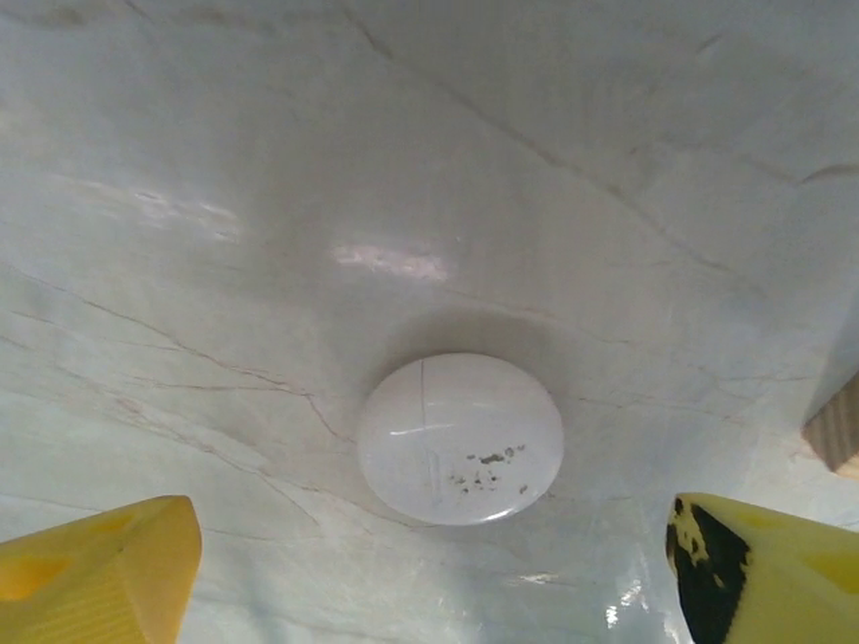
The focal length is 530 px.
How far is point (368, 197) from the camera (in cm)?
10.4
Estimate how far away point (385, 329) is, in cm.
12.3
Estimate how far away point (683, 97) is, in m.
0.092
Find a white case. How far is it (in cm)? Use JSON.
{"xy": [461, 439], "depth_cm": 11.7}
